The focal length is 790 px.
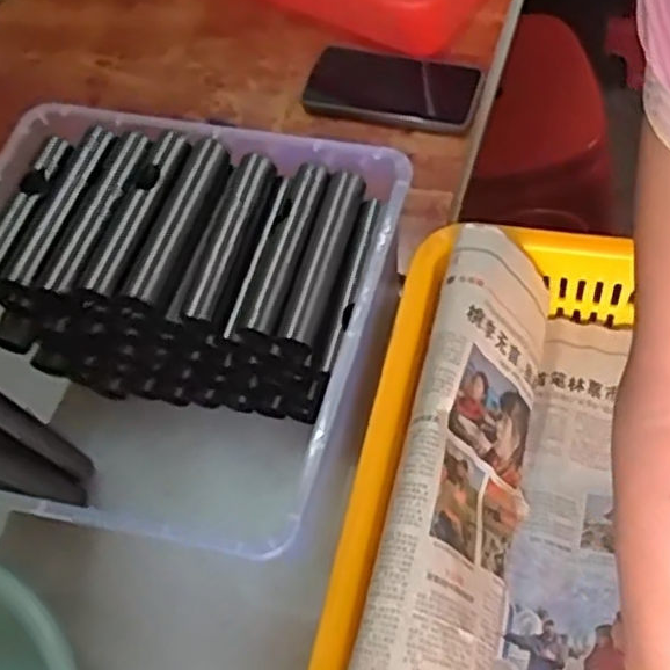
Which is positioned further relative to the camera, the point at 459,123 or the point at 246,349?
the point at 459,123

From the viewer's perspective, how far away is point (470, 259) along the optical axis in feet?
1.781

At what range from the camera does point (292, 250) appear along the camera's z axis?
573 millimetres

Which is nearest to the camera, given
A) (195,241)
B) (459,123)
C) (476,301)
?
(476,301)

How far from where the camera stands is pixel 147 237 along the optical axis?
58.4 cm

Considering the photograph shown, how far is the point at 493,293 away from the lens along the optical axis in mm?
532

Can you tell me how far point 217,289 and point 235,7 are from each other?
1.359ft

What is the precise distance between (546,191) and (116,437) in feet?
1.907

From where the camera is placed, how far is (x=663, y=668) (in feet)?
0.953

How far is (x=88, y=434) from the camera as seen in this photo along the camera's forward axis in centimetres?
66.8

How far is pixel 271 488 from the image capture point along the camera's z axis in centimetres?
62.4

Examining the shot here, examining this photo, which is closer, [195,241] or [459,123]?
[195,241]

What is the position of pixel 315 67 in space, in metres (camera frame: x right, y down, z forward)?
(-0.012, -0.256, 0.801)

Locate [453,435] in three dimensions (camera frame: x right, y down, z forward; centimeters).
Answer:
(7.6, 6.3, 48.6)

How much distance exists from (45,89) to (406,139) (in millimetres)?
363

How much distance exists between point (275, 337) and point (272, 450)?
13.2 cm

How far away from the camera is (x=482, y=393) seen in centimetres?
51.9

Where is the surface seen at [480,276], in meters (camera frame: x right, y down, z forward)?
(0.101, -0.040, 0.533)

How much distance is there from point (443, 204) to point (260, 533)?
32.2cm

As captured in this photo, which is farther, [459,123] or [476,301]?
[459,123]

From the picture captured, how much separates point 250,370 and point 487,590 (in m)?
0.236

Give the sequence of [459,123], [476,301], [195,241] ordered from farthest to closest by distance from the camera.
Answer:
1. [459,123]
2. [195,241]
3. [476,301]

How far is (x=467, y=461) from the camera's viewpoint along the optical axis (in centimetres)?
49.6
